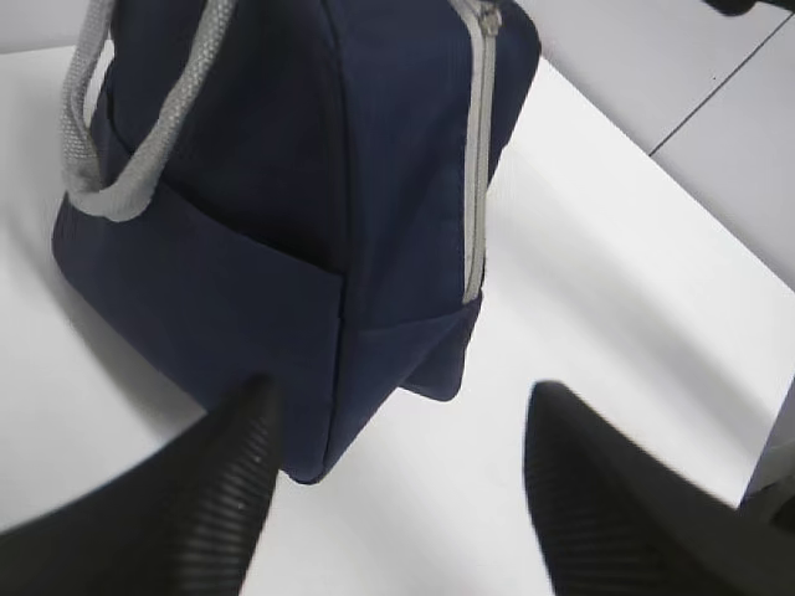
### Robot self-check: advance 6 cm in gripper direction; still short of the grey strap handle at 122,201?
A. No
B. Yes
B.

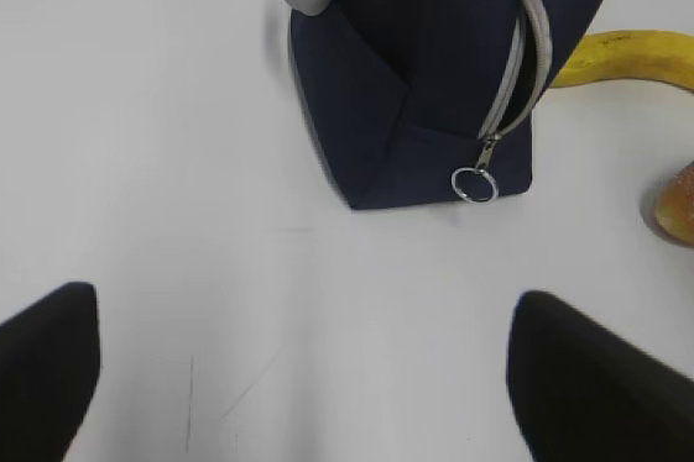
### Robot self-check: advance 53 cm in gripper direction; still short of the navy-blue fabric lunch bag at 437,21?
A. No
B. Yes
A.

